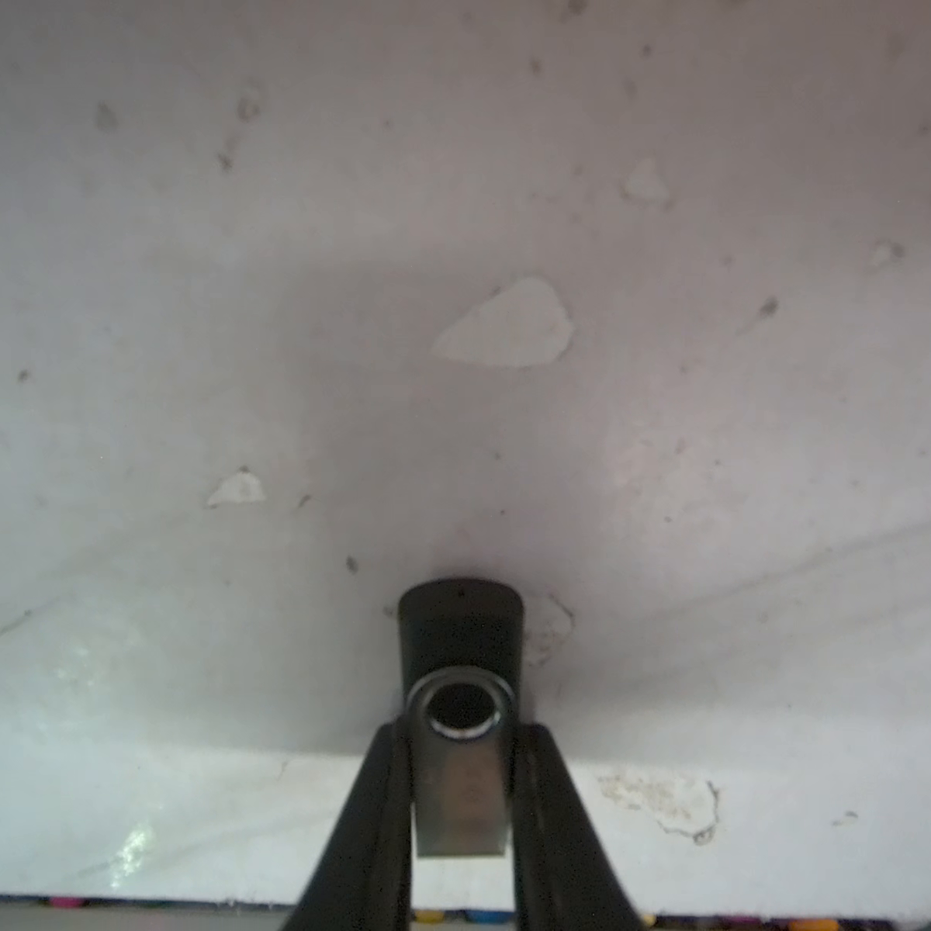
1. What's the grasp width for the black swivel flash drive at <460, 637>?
about 1.8cm
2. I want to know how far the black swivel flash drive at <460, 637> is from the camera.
about 8.2cm
